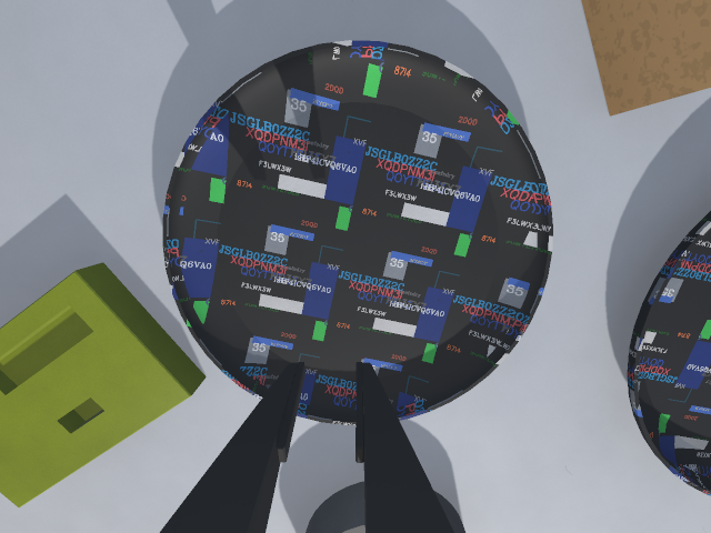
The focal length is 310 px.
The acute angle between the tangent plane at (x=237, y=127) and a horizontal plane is 25 degrees.
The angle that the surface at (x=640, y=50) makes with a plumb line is 0 degrees.
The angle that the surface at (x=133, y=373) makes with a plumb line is 90 degrees.
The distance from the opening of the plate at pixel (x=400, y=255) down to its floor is 0.4 inches.
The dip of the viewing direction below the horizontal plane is 76 degrees.
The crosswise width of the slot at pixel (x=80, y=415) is 0.4 inches.
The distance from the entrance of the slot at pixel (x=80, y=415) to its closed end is 0.3 inches.
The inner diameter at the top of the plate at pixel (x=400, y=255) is 6.4 inches.
